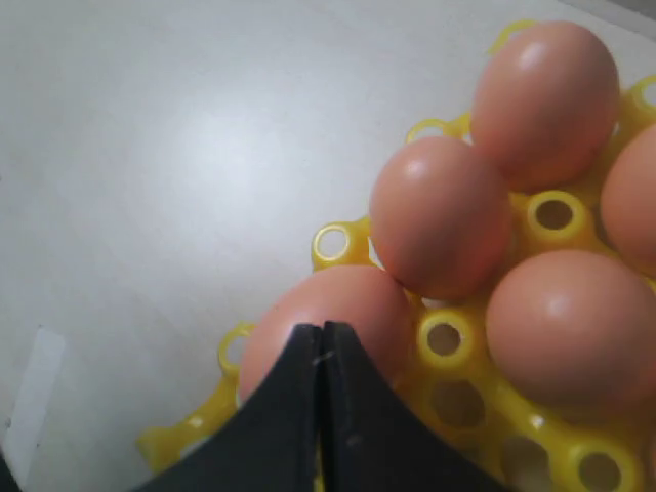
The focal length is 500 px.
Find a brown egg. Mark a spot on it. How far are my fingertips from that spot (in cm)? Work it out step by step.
Where the fingertips would meet: pixel (324, 359), depth: about 12.0 cm
Brown egg: pixel (545, 110), depth: about 14.1 cm
Forward = object depth - fingertip depth = 14.1 - 12.0 = 2.1 cm
Right of the fingertips: about 6.1 cm
Down from the fingertips: about -6.4 cm
Straight-line distance = sqrt(forward^2 + right^2 + down^2) = sqrt(2.1^2 + 6.1^2 + (-6.4)^2) = 9.1 cm
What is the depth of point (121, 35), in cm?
31.6
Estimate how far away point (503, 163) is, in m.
0.154
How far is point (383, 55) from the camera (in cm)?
24.7
